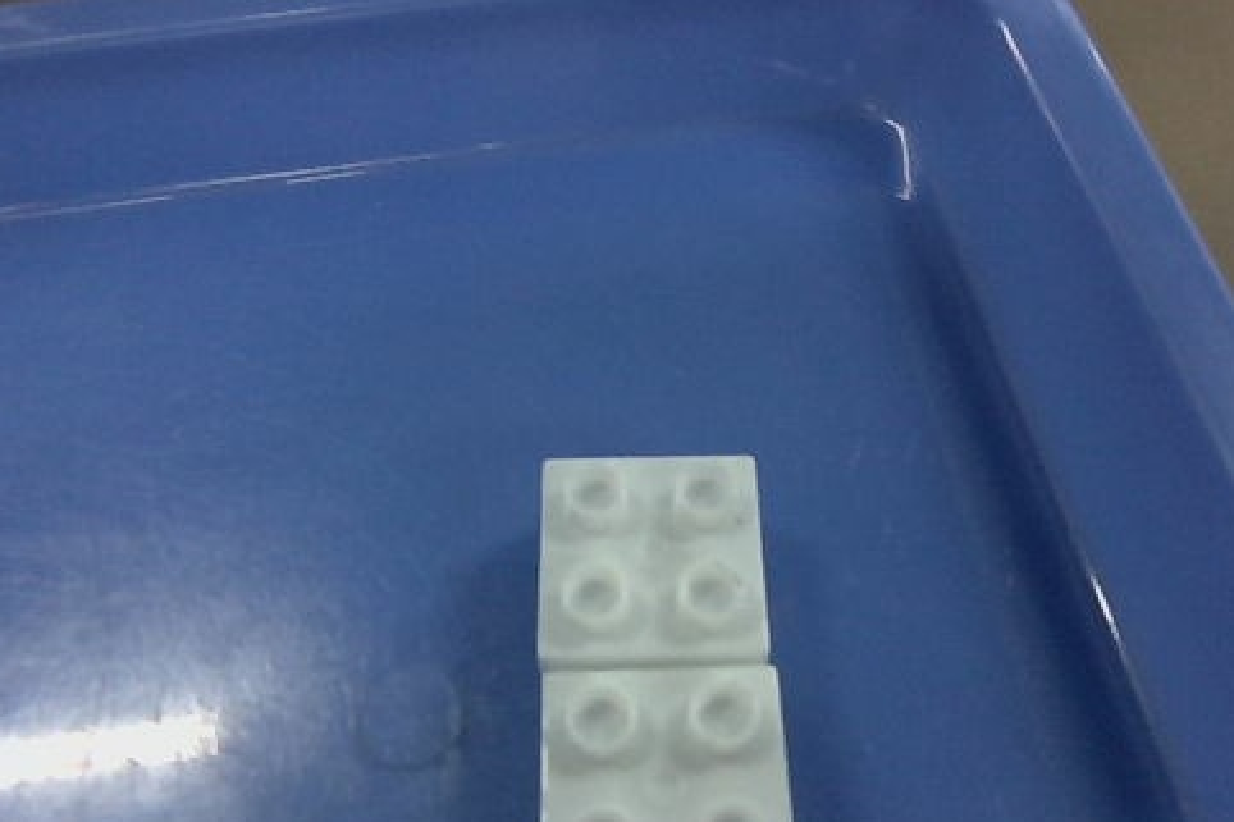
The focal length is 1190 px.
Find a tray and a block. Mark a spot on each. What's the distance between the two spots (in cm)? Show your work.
Tray: at (229, 293), depth ≈ 22.1 cm
Block: at (666, 820), depth ≈ 15.0 cm
Offset in the image plane ≈ 11.0 cm
Depth offset = 22.1 - 15.0 = 7.1 cm
Straight-line distance = √(offset in the image plane² + depth offset²) = √(11.0² + 7.1²) = 13.1 cm
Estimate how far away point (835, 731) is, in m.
0.18
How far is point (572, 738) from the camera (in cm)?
15.5
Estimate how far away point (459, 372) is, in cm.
21.1
